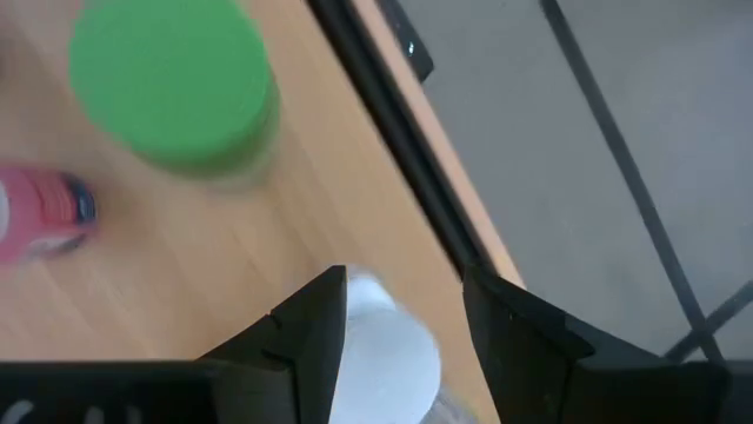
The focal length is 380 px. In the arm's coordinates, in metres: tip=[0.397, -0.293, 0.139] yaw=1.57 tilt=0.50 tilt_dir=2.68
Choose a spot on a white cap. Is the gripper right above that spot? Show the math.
White cap: pixel (388, 352)
Going straight down, the gripper lands at: (353, 264)
Gap right in the picture ≈ -0.004 m
Gap up in the picture ≈ -0.023 m
Picture right, in the arm's axes = (cos(yaw), sin(yaw)) = (cos(1.57), sin(1.57)) = (0.001, 1.000)
Picture up, in the arm's axes = (-sin(yaw), cos(yaw)) = (-1.000, 0.001)
Move = gap right × picture right + gap up × picture up = -0.004 × (0.001, 1.000) + (-0.023) × (-1.000, 0.001) = (0.023, -0.004) m
New position = tip + move = (0.397, -0.293) + (0.023, -0.004) = (0.420, -0.297) m
Length of the move = √(0.023² + (-0.004)²) = 0.023 m
Lined up (within 0.02 m)? 0.023 ≥ 0.02, so no
